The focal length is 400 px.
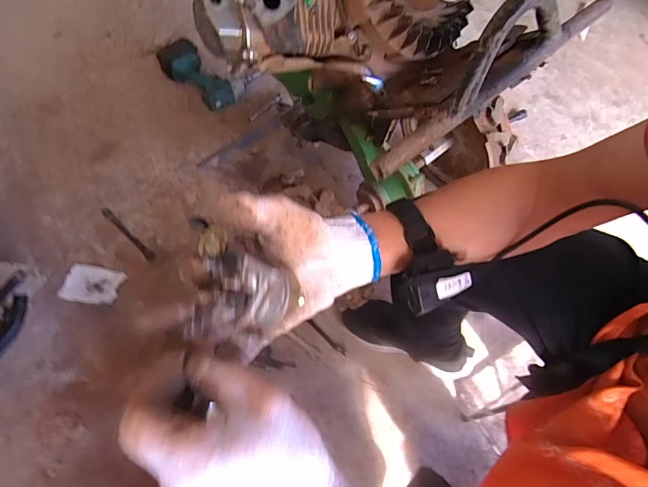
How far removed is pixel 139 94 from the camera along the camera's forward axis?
129.3cm

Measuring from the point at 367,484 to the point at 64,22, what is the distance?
166.0cm

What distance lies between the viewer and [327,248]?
0.338 m

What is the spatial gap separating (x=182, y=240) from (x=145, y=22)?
3.019 ft

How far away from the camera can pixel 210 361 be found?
0.922 feet

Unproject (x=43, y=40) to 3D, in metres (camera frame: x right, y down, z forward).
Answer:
(-0.914, -0.664, 1.386)

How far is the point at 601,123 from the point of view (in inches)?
44.02

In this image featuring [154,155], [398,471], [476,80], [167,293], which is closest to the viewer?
[476,80]

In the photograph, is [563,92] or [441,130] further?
[563,92]

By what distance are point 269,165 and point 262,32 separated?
2.101 feet

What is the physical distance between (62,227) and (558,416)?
1.112 m

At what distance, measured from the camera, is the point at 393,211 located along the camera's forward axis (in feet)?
1.240

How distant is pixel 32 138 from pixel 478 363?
1.299 metres

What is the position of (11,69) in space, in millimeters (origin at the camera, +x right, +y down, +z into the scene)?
(-992, -555, 1357)

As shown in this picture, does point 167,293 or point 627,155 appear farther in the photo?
point 167,293

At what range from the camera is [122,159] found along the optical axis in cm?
113.8

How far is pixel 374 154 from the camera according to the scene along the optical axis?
81.5 centimetres

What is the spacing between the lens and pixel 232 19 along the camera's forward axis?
1.545 ft

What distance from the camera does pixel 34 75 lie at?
1.337 meters

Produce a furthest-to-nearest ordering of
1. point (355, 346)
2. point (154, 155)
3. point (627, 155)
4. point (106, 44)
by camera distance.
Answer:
1. point (106, 44)
2. point (154, 155)
3. point (355, 346)
4. point (627, 155)

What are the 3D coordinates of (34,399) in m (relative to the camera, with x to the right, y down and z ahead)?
(-0.576, 0.311, 0.838)

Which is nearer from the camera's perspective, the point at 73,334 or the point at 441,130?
the point at 441,130

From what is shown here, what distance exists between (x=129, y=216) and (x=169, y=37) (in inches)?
27.90
